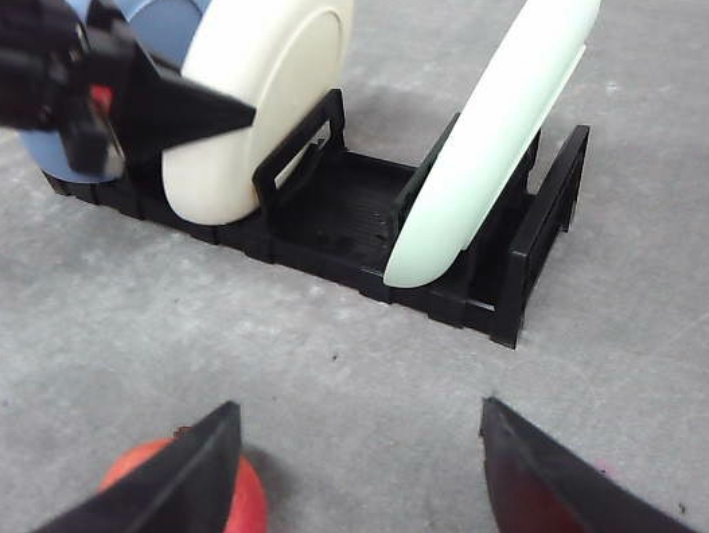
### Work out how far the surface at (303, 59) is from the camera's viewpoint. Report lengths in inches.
That's 13.8 in.

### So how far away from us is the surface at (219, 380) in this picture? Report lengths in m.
Close to 0.366 m.

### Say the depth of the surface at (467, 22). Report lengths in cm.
62.5 cm or so.

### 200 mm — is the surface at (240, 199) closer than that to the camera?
No.

